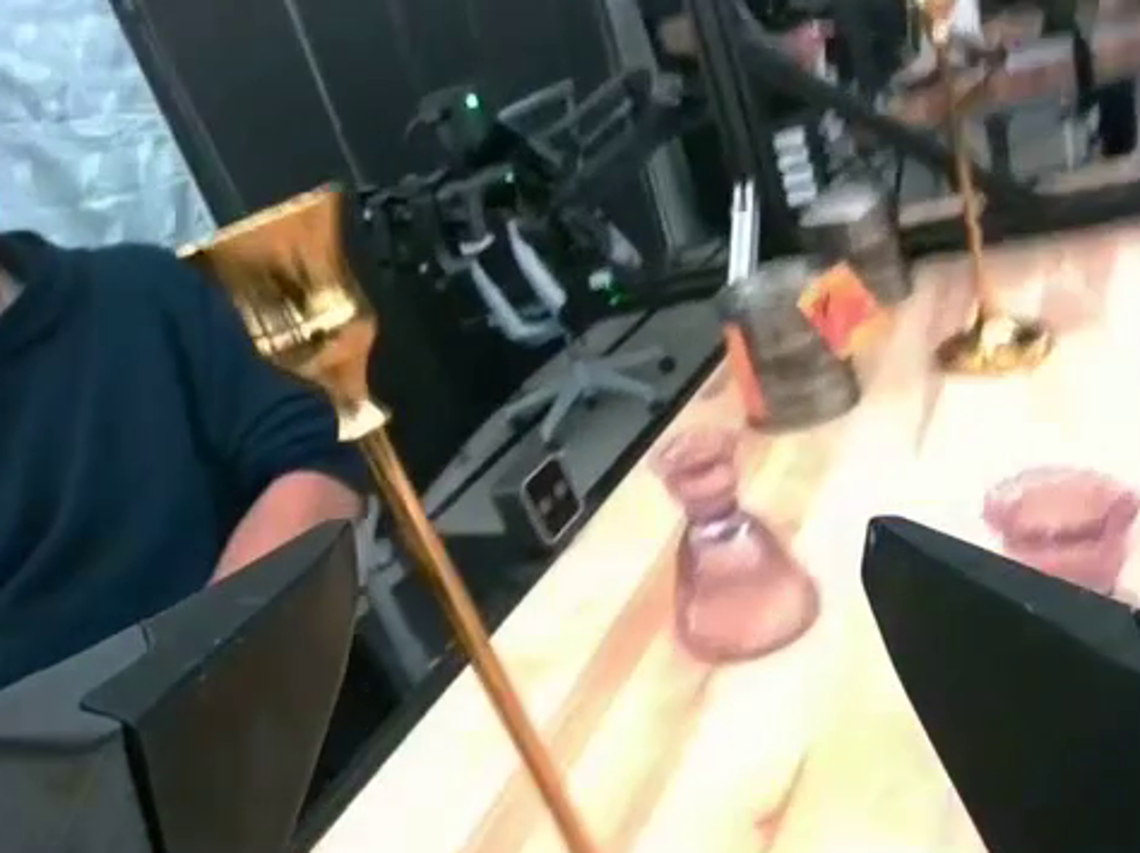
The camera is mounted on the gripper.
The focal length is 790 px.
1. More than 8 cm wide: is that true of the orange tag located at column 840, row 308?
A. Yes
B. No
B.
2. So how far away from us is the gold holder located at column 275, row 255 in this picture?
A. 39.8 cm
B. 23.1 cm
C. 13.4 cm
C.
